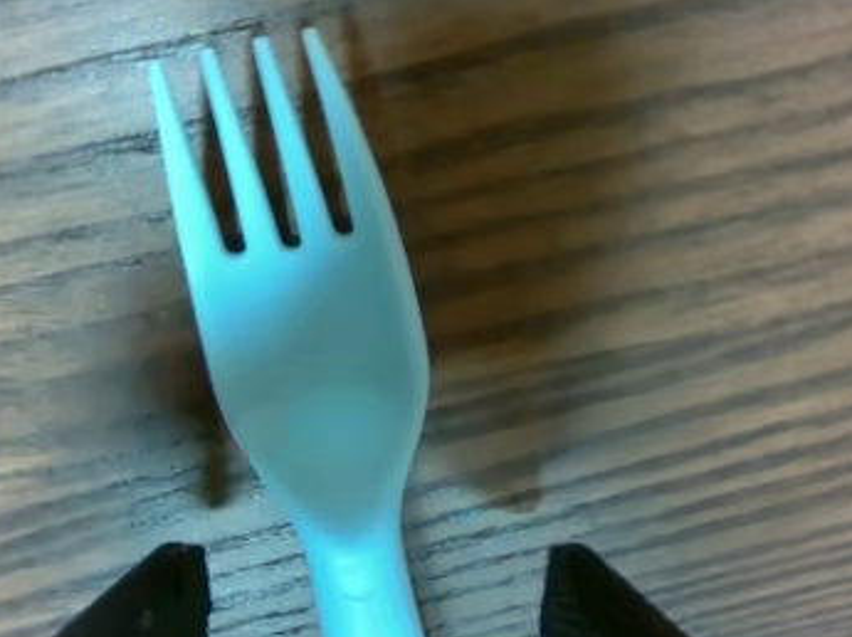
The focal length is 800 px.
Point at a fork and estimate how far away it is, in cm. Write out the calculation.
Position in the image: (304, 309)
Endpoints: (226, 422), (427, 371)
Size in pixels = sqrt((427 - 226)^2 + (422 - 371)^2) = 207 px
Actual size ≈ 2.4 cm
Distance = focal length * actual size / size in pixels = 800 * 2.4 / 207 = 9.3 cm
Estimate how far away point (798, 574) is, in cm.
11.3
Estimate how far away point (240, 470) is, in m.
0.105
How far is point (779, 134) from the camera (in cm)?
9.1
